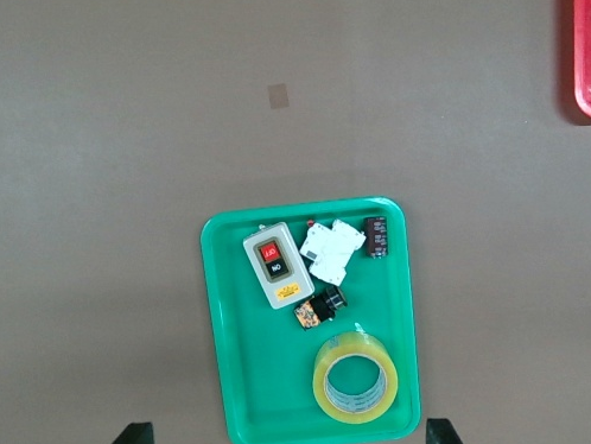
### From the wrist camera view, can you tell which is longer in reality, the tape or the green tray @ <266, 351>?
the green tray

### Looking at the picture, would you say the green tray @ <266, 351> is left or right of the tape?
left

